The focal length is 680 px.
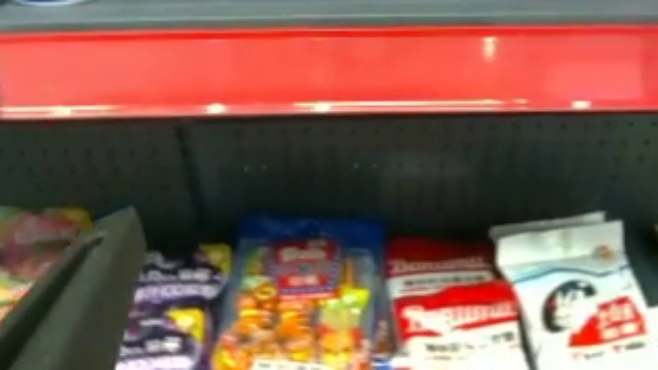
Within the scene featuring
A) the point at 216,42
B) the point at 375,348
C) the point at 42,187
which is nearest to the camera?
the point at 216,42

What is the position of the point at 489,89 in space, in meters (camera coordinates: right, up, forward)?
(0.078, 0.045, 0.336)

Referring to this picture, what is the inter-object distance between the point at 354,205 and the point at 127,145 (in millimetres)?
254

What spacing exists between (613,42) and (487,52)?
0.060 meters

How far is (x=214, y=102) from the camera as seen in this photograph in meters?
0.341

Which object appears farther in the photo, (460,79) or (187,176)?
(187,176)

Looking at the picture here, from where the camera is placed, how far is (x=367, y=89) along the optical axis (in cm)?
33.9

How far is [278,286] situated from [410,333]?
5.76 inches

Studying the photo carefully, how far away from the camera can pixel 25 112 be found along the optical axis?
0.346 m

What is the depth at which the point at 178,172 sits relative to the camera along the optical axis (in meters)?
0.757

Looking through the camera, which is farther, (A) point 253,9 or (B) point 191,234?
(B) point 191,234

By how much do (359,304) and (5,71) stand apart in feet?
1.401

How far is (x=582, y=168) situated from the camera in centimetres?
74.8

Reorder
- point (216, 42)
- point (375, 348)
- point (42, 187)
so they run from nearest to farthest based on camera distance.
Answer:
point (216, 42), point (375, 348), point (42, 187)

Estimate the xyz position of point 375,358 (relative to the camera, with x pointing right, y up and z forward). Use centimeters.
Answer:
(4.6, -17.1, 65.1)

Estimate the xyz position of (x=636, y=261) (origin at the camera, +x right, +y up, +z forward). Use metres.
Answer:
(0.353, -0.088, 0.760)

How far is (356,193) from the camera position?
2.533 feet

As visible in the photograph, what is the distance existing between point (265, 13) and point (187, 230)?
0.508m

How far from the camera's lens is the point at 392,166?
2.456 ft

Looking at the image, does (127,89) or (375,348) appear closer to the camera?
(127,89)

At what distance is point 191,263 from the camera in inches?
29.92

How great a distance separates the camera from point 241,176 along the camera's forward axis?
759 millimetres

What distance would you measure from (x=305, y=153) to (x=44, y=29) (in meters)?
0.414
